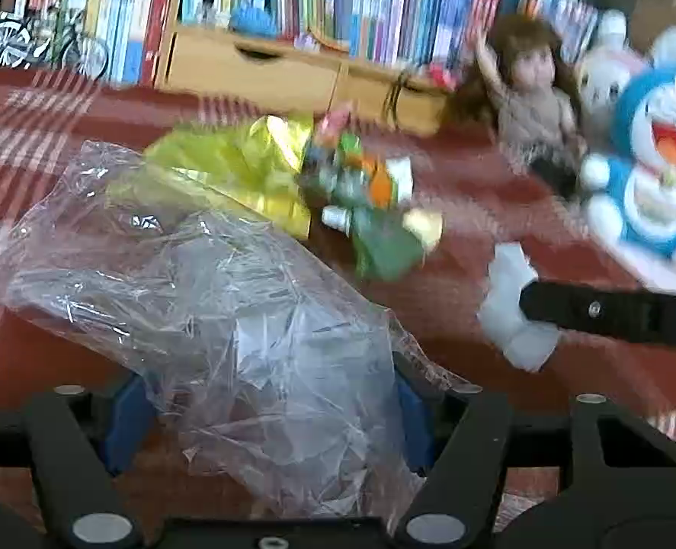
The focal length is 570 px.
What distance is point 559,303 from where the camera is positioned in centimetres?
22.4

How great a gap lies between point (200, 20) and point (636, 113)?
578 millimetres

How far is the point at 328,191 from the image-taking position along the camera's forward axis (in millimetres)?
401

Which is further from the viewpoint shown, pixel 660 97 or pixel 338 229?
pixel 660 97

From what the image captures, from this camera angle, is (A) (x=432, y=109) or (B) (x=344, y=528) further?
(A) (x=432, y=109)

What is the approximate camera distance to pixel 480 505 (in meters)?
0.069

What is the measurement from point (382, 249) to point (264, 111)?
37.7cm

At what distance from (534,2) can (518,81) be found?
0.496 ft

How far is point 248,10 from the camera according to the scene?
0.707 metres

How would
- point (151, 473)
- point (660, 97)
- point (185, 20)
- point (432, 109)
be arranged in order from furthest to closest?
point (432, 109) > point (185, 20) > point (660, 97) > point (151, 473)

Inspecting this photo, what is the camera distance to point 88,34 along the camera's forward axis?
65.1 cm

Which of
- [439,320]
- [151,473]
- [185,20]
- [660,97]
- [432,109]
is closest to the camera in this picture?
[151,473]

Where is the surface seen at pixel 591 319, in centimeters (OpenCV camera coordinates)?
(10.0, 1.9, 21.0)

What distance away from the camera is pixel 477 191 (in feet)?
2.063

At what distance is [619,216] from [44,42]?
75.7cm

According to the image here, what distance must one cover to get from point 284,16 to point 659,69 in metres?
0.522

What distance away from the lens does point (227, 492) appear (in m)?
0.203

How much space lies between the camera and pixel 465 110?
80.2 cm

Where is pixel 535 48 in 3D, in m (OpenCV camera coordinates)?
(0.278, -0.301, 0.708)

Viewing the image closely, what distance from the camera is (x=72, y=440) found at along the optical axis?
79 millimetres

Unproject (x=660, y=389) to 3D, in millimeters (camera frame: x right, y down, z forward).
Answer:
(232, 85, 357)

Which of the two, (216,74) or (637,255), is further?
(216,74)

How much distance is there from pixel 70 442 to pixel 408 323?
285 millimetres
